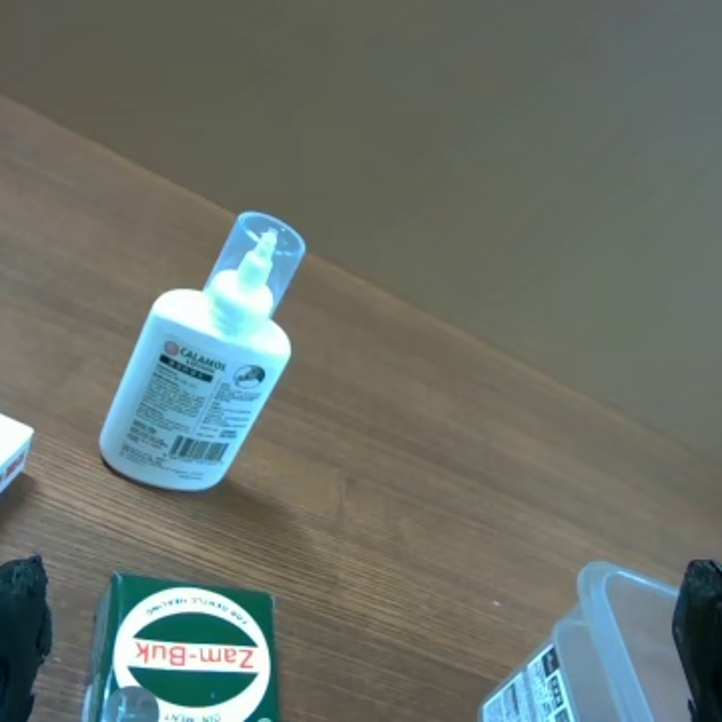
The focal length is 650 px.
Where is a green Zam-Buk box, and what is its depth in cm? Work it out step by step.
Position in the image: (185, 634)
Opposite edges: (95, 647), (275, 647)
Size in pixels = 275 - 95 = 180 px
True size: about 6.4 cm
Depth = focal length * true size / size in pixels = 650 * 6.4 / 180 = 23.1 cm
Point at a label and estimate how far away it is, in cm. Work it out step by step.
Position in the image: (207, 392)
Opposite edges: (144, 393), (247, 432)
Size in pixels = sqrt((247 - 144)^2 + (432 - 393)^2) = 110 px
True size: about 5.0 cm
Depth = focal length * true size / size in pixels = 650 * 5.0 / 110 = 29.5 cm
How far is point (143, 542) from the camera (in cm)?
28.8
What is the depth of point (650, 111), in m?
0.536
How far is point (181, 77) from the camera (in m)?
0.535
